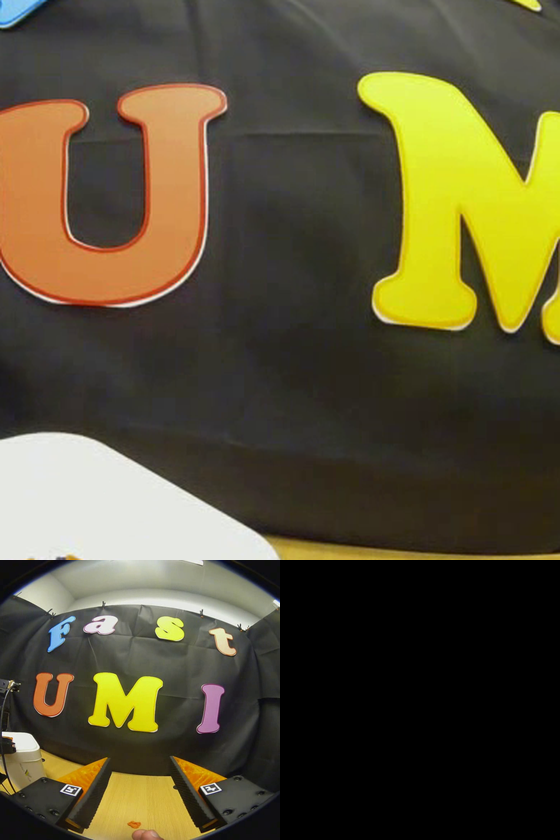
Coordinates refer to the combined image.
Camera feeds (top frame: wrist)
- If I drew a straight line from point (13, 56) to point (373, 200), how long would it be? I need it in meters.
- 0.492 m
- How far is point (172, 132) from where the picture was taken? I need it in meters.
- 0.468 m
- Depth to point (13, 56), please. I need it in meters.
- 0.493 m
